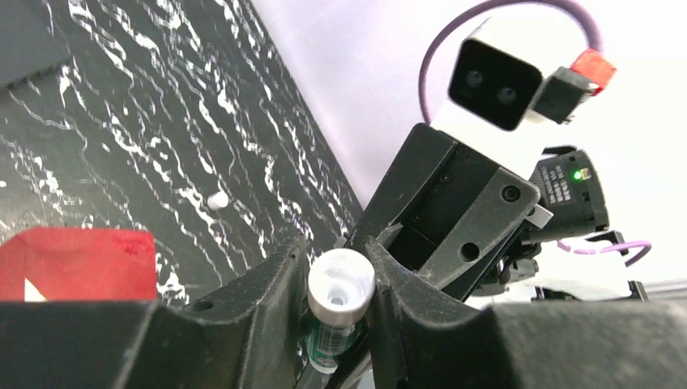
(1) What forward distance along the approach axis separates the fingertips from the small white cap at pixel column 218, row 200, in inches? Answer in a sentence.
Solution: The forward offset of the small white cap at pixel column 218, row 200 from the gripper's fingertips along the approach axis is 9.1 in.
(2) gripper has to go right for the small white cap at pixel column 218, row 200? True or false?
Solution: False.
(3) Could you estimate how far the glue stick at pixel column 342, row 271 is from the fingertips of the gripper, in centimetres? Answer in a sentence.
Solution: The distance separating the glue stick at pixel column 342, row 271 from the fingertips is 4.6 cm.
